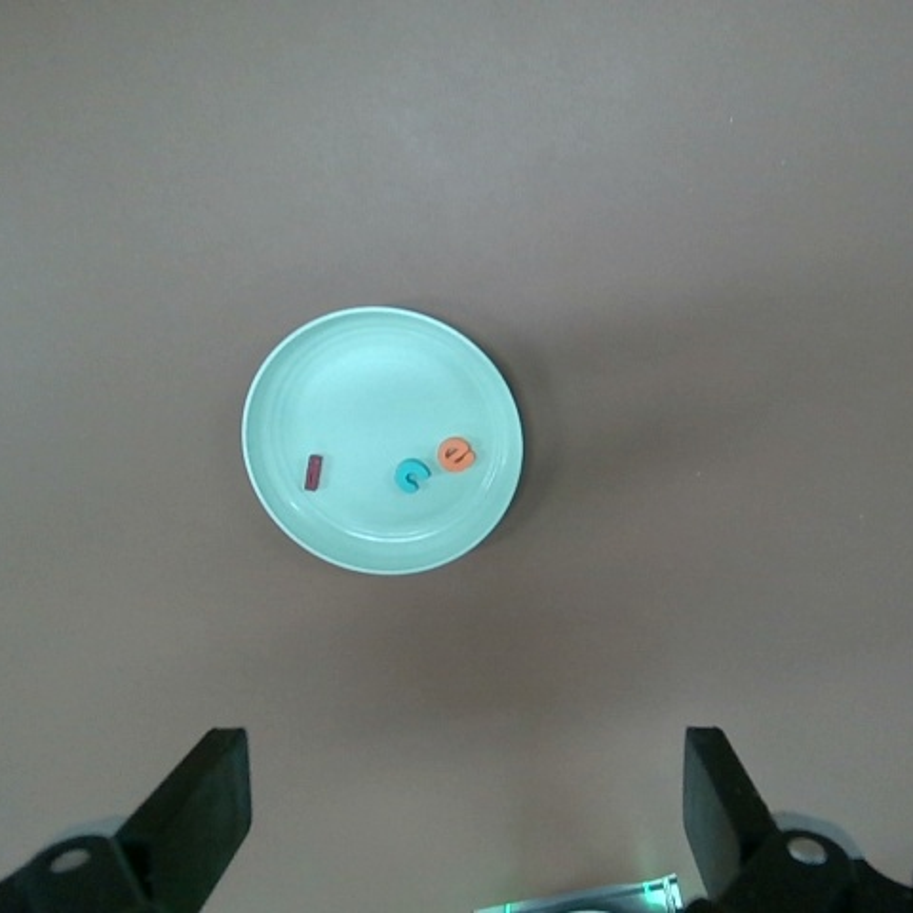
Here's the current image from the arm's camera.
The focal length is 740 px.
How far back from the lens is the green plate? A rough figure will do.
53 cm.
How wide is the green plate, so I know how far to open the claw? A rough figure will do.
20 cm.
